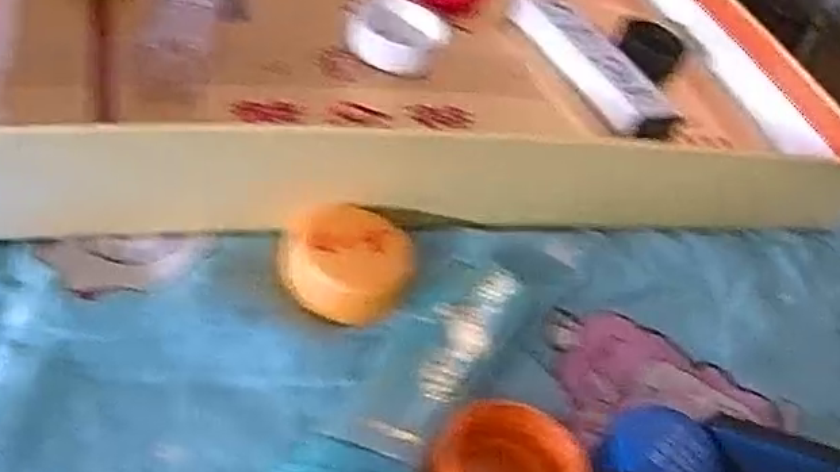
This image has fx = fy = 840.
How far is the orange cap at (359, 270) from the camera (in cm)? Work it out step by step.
Actual size: about 3.1 cm
Edges: (284, 233), (402, 292)
Size in pixels = sqrt((402 - 284)^2 + (292 - 233)^2) = 132 px
Distance from the camera = focal length * actual size / size in pixels = 840 * 3.1 / 132 = 19.7 cm
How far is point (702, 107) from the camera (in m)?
0.308
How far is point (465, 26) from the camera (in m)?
0.301
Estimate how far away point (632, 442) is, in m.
0.174
